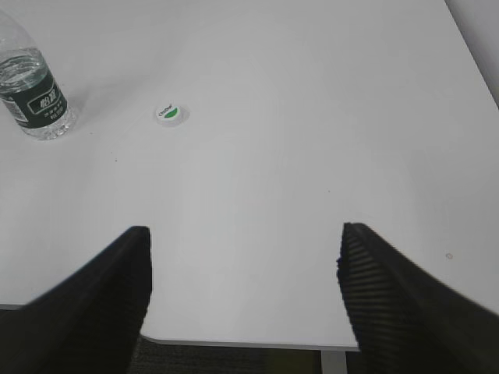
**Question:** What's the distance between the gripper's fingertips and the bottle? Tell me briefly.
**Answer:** I estimate 387 mm.

